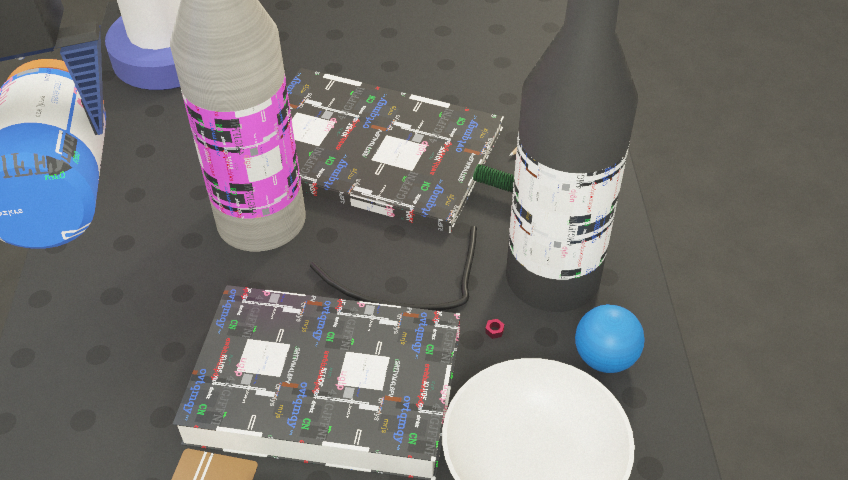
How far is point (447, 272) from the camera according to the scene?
2.472 feet

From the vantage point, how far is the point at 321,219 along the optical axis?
794mm

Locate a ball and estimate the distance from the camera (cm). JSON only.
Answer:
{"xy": [609, 338], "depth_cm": 65.4}

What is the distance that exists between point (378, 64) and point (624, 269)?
342 mm

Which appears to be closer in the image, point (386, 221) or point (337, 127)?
point (386, 221)

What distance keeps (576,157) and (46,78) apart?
0.347 metres

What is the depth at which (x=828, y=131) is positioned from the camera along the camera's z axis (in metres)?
1.774

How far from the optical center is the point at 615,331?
2.147 ft

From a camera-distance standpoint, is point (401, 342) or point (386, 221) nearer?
point (401, 342)

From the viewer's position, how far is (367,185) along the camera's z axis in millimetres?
802

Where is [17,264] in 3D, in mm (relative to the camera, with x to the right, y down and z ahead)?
(-685, 41, 1569)

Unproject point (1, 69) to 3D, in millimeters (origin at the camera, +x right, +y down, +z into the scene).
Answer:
(-874, -353, 1925)

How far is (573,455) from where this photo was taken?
2.094 feet

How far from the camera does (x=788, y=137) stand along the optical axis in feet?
5.786

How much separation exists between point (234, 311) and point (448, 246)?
186 mm

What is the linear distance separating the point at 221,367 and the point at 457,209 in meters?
0.241

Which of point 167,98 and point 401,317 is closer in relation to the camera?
point 401,317

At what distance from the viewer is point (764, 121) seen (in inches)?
70.66
